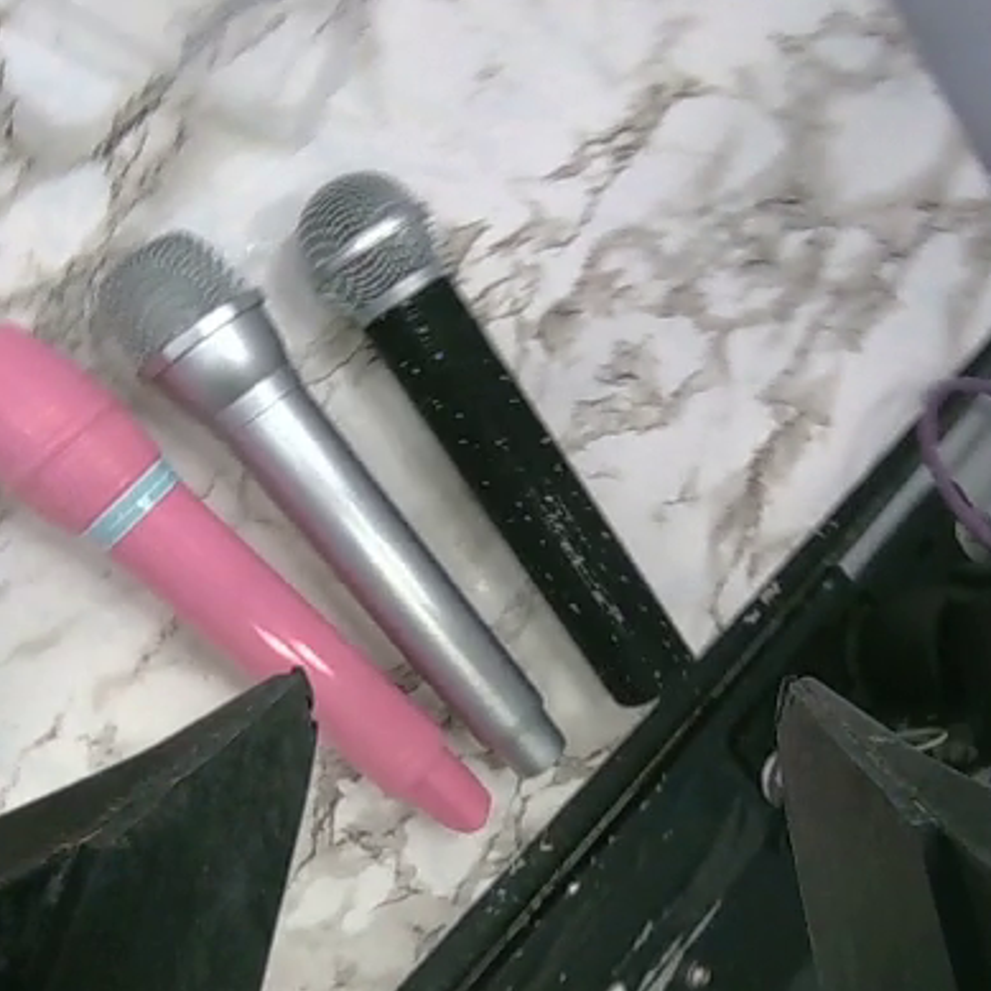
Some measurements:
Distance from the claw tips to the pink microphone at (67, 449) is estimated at 22 cm.
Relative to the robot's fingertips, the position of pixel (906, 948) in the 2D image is lower.
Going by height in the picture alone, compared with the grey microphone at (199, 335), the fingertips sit lower.
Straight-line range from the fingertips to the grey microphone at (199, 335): 23 cm.
